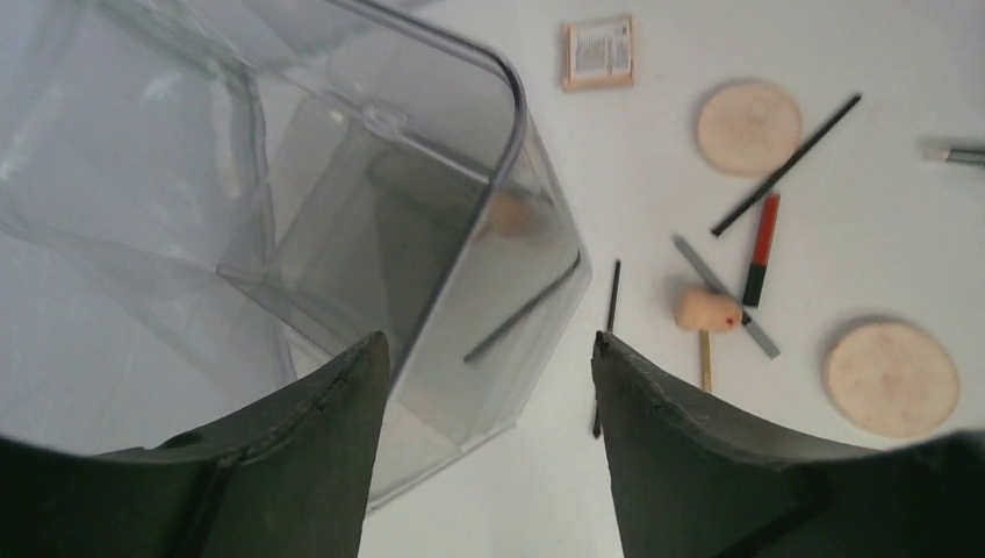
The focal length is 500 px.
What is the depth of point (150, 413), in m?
0.448
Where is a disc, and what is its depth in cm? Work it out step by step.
Pixel: (891, 371)
Opposite edges: (867, 430), (917, 329)
Apparent size = sqrt((917 - 867)**2 + (430 - 329)**2) = 113 px
Real size ~ 9.0 cm
Depth = focal length * real size / apparent size = 500 * 9.0 / 113 = 39.8 cm
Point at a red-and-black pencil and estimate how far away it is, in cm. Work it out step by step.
Pixel: (770, 206)
Opposite edges: (750, 306), (773, 194)
Apparent size = sqrt((773 - 750)**2 + (306 - 194)**2) = 114 px
Real size ~ 10.3 cm
Depth = focal length * real size / apparent size = 500 * 10.3 / 114 = 45.2 cm
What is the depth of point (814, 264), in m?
0.430
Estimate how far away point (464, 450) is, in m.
0.484
